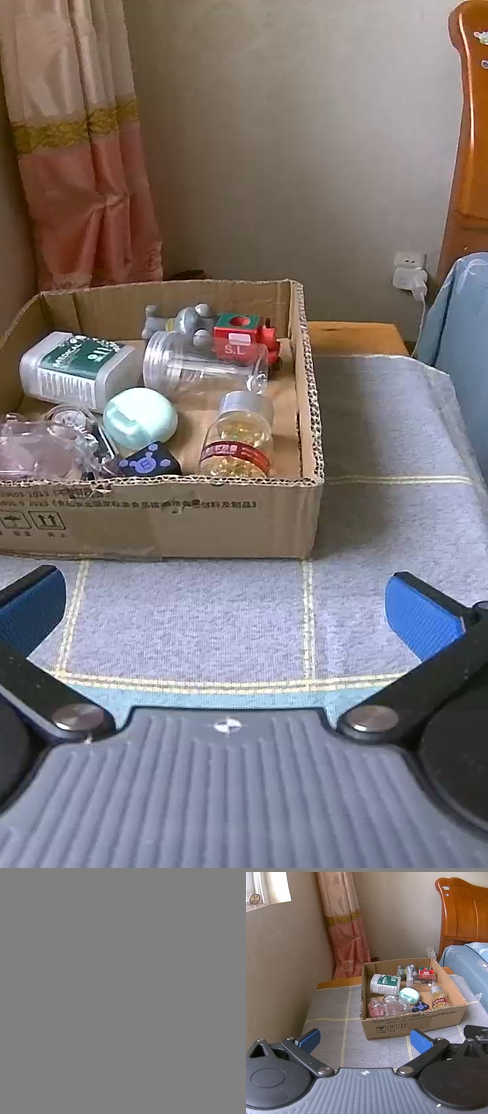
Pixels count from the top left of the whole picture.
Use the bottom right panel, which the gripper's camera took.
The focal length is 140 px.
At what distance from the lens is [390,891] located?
2.962 ft

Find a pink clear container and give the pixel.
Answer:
(378, 1009)

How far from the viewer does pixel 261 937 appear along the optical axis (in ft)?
0.906

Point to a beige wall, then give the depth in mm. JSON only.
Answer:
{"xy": [264, 965], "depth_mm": 299}

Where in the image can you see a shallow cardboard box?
[413, 1026]

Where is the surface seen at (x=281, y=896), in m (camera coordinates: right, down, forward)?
(-0.344, -0.396, 0.376)

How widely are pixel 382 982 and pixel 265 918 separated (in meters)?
0.404

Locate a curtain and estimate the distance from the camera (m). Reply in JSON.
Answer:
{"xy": [346, 933], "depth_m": 0.828}

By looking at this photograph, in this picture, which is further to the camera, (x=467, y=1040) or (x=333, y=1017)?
(x=333, y=1017)

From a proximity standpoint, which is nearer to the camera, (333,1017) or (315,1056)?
(315,1056)

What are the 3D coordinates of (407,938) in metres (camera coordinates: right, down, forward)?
(0.371, -0.505, 1.176)

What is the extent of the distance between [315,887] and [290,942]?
488 mm

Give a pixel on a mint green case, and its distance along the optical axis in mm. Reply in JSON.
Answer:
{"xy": [409, 996], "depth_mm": 363}

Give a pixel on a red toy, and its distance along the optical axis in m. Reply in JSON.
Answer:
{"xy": [426, 971], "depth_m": 0.410}

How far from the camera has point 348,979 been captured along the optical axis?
1.727ft

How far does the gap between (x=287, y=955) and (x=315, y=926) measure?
34.2 centimetres

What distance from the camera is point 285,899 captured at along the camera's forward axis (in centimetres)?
38.6

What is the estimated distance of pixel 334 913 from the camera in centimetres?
72.1

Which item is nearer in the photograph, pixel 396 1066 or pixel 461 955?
pixel 396 1066

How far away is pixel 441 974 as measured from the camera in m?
0.396

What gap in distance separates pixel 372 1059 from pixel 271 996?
31.6cm

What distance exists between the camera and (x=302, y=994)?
19.66 inches

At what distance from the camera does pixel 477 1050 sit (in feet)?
0.212
